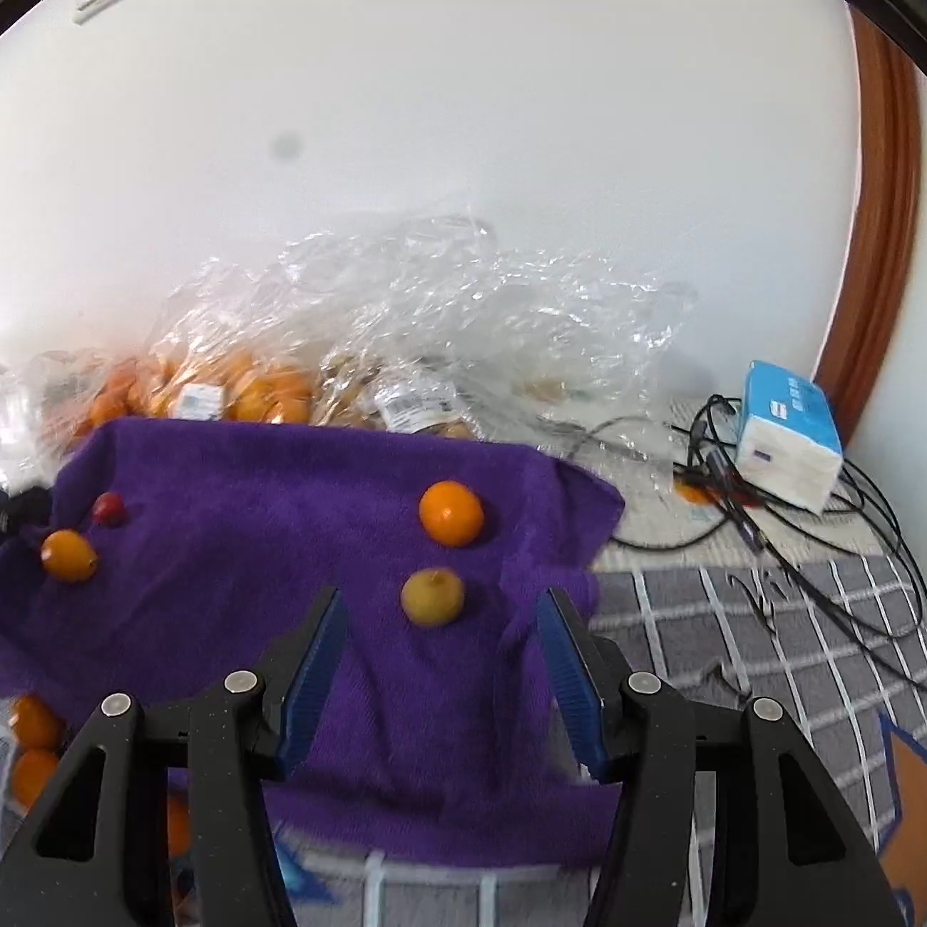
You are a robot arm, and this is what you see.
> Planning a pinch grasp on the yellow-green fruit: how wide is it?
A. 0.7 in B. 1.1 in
B
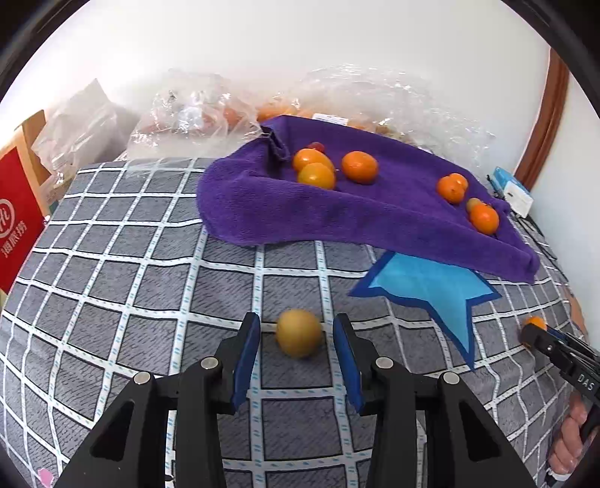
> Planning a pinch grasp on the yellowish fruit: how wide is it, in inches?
0.9 in
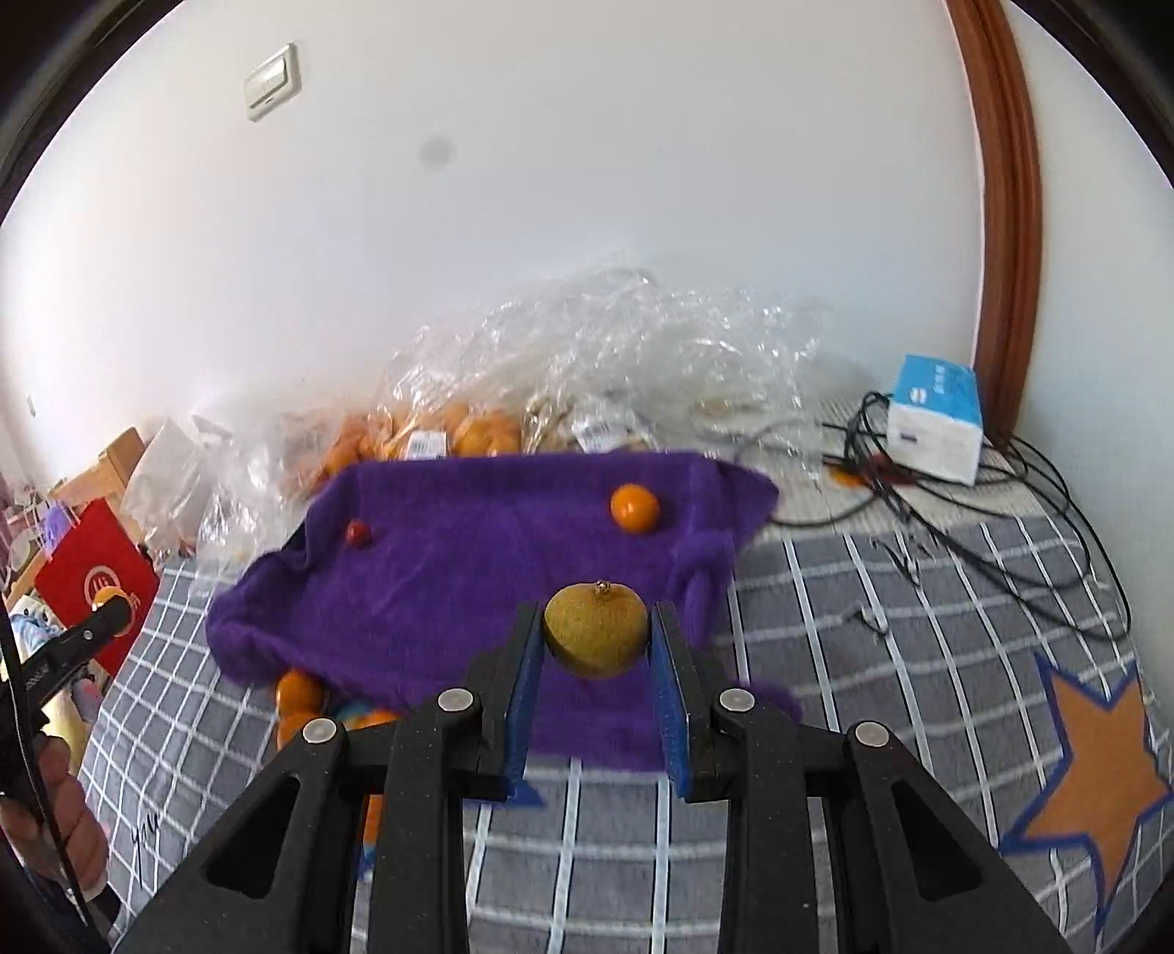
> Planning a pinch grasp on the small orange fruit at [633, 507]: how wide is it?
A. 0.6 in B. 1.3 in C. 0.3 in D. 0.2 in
B
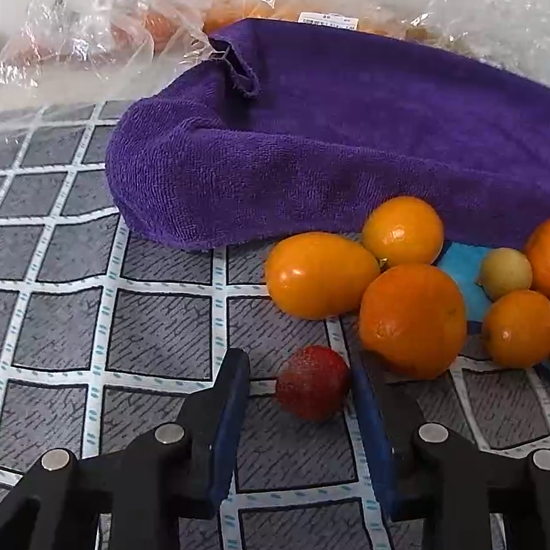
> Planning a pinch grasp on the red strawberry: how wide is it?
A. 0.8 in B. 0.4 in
A
